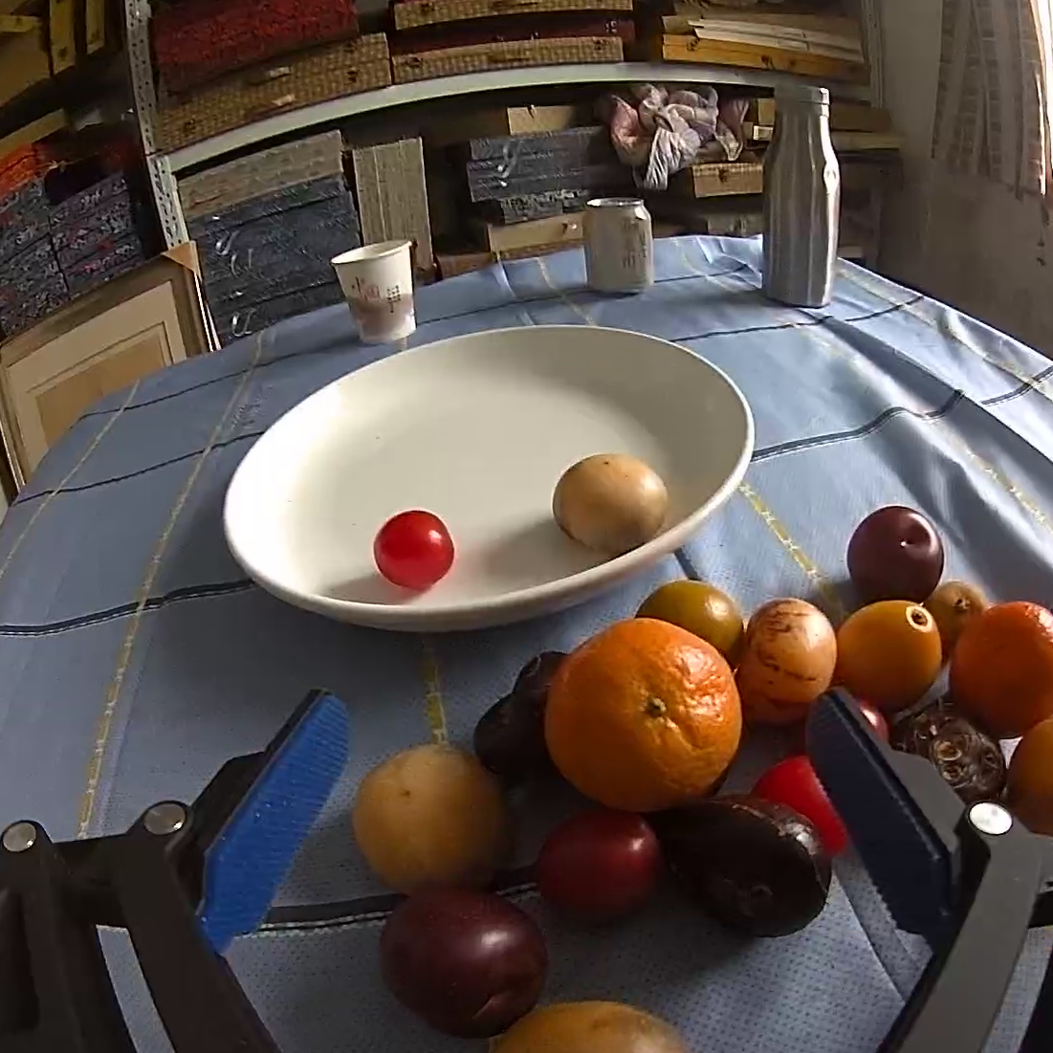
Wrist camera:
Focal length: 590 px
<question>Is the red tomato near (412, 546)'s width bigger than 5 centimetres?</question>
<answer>Nope.</answer>
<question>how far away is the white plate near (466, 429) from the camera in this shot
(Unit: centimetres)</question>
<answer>Approximately 33.5 centimetres.</answer>
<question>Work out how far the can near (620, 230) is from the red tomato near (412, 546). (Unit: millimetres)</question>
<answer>Approximately 407 millimetres.</answer>
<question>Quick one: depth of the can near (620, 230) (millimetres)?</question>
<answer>Approximately 488 millimetres.</answer>
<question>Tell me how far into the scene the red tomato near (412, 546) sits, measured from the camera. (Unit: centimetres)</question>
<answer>Approximately 21.4 centimetres.</answer>
